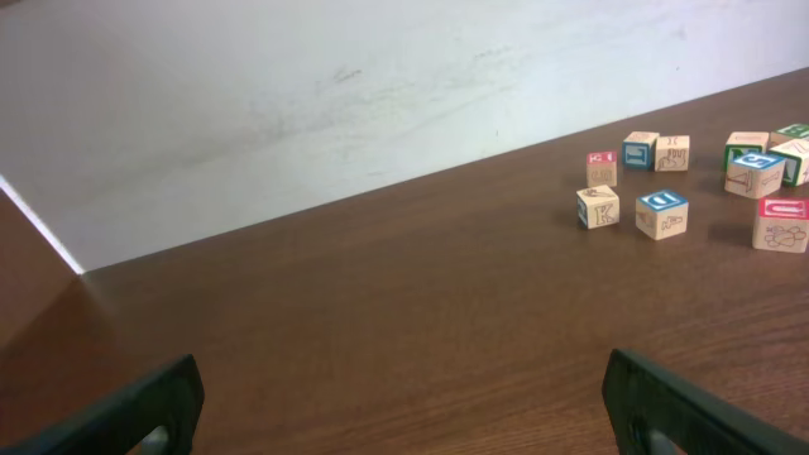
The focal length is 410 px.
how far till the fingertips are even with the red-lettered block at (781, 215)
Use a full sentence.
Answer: The fingertips would come level with the red-lettered block at (781, 215) after a forward move of 21.0 cm.
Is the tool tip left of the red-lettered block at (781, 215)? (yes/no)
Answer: Yes
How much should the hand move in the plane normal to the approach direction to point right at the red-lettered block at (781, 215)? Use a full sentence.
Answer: To center the red-lettered block at (781, 215) on the tool axis, the gripper moves 28.5 cm to the right and 5.4 cm down.
